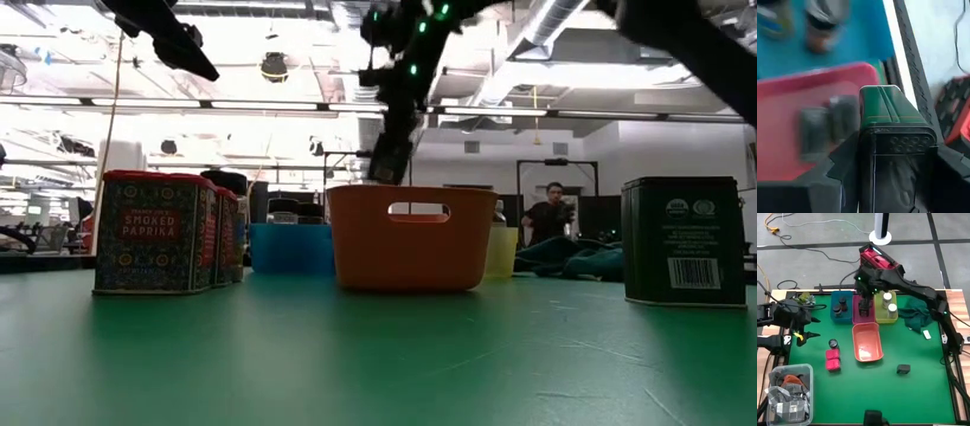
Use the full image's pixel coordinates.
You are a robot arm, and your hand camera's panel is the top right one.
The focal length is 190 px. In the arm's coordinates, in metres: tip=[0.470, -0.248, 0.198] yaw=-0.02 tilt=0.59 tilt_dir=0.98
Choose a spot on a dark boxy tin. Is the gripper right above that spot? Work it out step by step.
Dark boxy tin: pixel (894, 128)
Where the gripper would land: (832, 136)
Offset right in the image ≈ -0.013 m (measured in the arm's xy plane; from this camera angle, the point appears right of the landing spot)
Offset up in the image ≈ 0.006 m
Image right, in the arm's axes = (cos(yaw), sin(yaw)) = (cos(-0.02), sin(-0.02)) = (1.000, -0.020)
Image up, in the arm's axes = (-sin(yaw), cos(yaw)) = (0.020, 1.000)
Move = offset right × image right + offset up × image up = -0.013 × (1.000, -0.020) + 0.006 × (0.020, 1.000) = (-0.013, 0.006) m
New position = tip + move = (0.470, -0.248) + (-0.013, 0.006) = (0.457, -0.242) m
Distance to move = √((-0.013)² + 0.006²) = 0.014 m
Lined up (within 0.02 m)? 0.014 < 0.02, so yes
